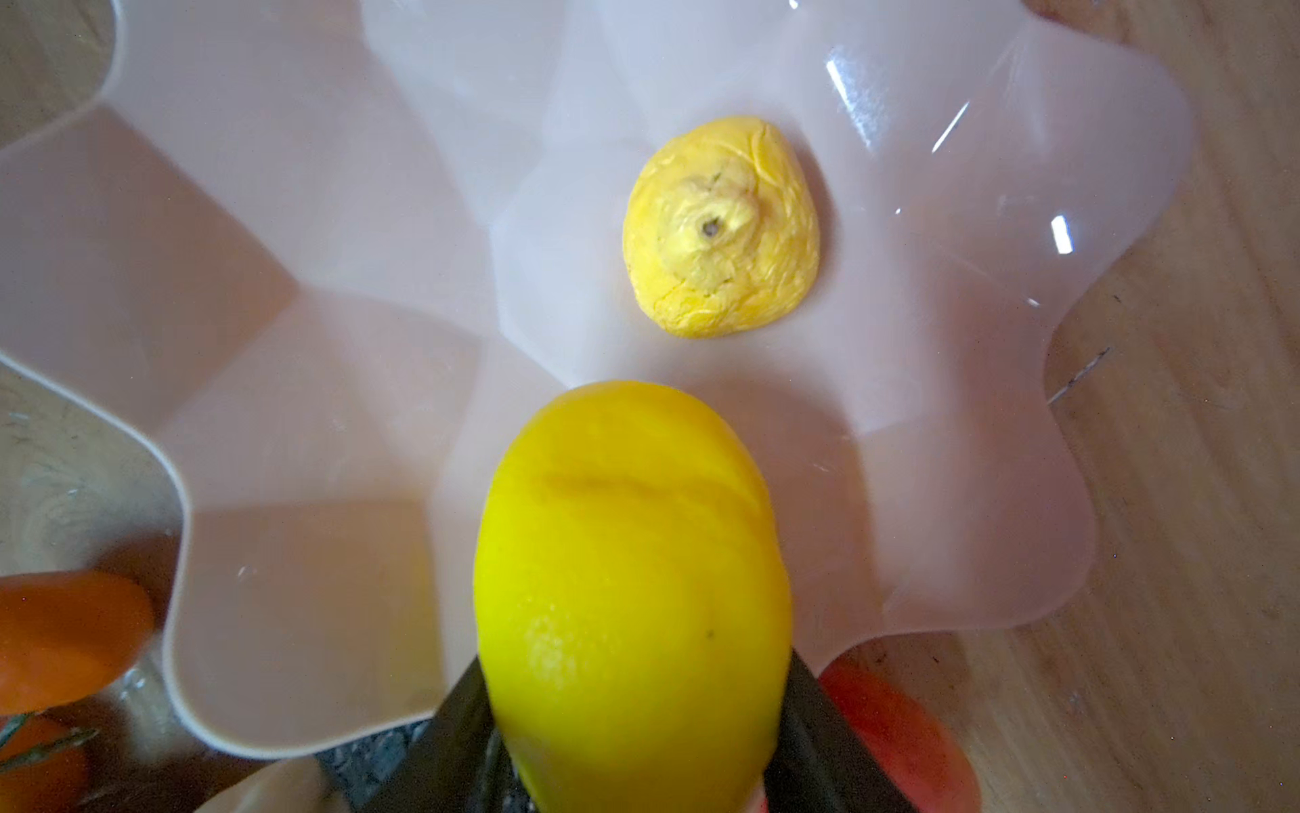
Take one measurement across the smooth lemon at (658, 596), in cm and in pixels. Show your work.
Physical span ~ 5.7 cm
Opposite edges: (474, 596), (791, 596)
Span in pixels = 791 - 474 = 317 px
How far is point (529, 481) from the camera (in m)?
0.083
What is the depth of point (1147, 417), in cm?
17.6
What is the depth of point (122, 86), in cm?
9.9
